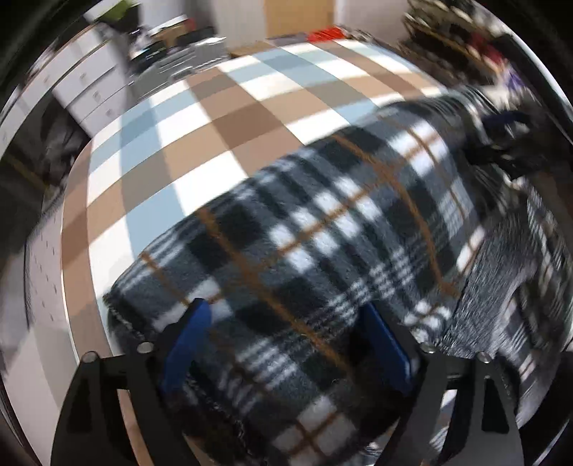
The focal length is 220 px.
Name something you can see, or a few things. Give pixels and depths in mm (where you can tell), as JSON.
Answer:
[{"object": "counter", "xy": [201, 118]}, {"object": "blanket", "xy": [322, 229], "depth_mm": 106}]

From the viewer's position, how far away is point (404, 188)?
0.371ft

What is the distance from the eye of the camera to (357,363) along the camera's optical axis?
9.8cm

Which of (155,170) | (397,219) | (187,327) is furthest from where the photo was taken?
(155,170)

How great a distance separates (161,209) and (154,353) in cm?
12.1

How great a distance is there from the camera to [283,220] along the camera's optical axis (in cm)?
10.9

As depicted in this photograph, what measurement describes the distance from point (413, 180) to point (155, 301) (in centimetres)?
16.0

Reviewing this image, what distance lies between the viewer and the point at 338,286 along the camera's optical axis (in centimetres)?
10.2

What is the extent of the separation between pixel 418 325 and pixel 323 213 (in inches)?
3.37

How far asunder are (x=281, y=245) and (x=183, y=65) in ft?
3.238

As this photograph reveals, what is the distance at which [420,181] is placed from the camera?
11.6 centimetres

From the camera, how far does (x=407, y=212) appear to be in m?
0.112

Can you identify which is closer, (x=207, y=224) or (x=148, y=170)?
(x=207, y=224)

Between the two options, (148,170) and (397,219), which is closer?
(397,219)

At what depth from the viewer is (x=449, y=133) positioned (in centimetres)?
12.7

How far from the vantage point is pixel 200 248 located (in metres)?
0.108

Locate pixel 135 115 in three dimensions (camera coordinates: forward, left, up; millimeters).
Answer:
(205, 199, 169)

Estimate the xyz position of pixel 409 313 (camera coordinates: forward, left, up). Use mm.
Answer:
(111, -71, -40)
